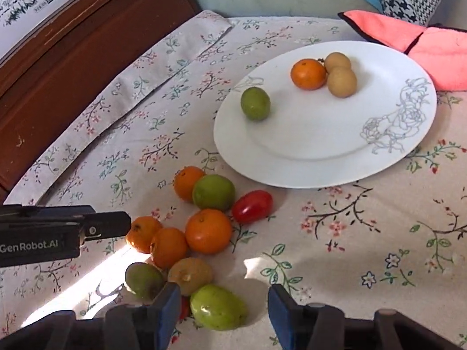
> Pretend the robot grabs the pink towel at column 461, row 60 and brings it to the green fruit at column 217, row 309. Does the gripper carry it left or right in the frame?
left
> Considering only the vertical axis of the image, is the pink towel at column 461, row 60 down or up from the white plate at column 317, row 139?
up
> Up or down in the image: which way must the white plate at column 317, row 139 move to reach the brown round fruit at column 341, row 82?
up
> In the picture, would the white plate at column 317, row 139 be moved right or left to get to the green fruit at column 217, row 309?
left
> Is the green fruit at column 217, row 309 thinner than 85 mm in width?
yes
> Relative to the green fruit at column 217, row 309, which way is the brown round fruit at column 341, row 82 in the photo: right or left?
right
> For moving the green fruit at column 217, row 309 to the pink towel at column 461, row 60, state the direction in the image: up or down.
up
